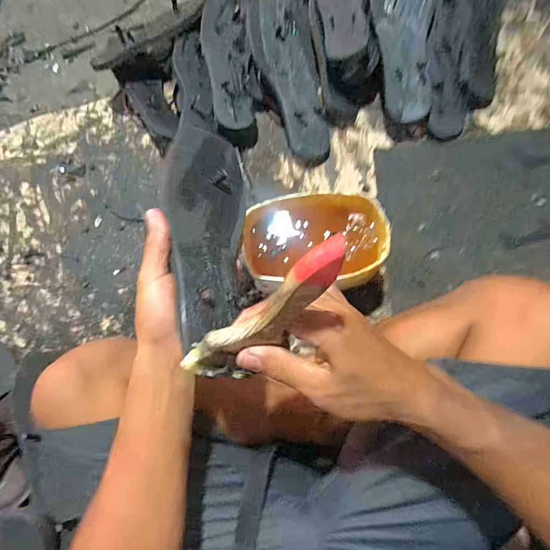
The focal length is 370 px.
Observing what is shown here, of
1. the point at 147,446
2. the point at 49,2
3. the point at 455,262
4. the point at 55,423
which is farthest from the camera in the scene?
the point at 49,2

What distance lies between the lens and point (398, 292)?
0.585 meters

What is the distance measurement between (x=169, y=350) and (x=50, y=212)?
504 millimetres

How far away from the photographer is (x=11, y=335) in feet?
2.002

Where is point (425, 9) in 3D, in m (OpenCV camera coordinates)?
(0.215, -0.380, 0.566)

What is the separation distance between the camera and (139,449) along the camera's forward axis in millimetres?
297

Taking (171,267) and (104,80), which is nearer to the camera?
(171,267)

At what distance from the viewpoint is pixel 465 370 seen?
14.52 inches

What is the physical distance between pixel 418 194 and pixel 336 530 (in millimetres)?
486

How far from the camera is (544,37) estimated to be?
635mm

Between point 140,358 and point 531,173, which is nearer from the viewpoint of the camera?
point 140,358

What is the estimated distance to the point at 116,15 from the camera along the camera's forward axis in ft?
2.450

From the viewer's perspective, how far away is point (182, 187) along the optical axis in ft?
1.168

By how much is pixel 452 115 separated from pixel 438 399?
506mm

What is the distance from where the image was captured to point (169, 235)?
12.98 inches

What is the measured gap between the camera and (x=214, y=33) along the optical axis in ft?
2.055

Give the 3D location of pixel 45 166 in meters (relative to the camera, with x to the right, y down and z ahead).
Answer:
(-0.426, -0.198, 0.678)

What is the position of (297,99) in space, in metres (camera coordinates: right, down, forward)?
(0.034, -0.282, 0.618)

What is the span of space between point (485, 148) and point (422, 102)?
0.411 feet

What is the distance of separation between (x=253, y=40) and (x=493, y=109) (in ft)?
1.299

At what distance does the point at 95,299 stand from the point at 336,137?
49.5 centimetres

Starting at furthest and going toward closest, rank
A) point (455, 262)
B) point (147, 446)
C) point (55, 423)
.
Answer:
point (455, 262) → point (55, 423) → point (147, 446)
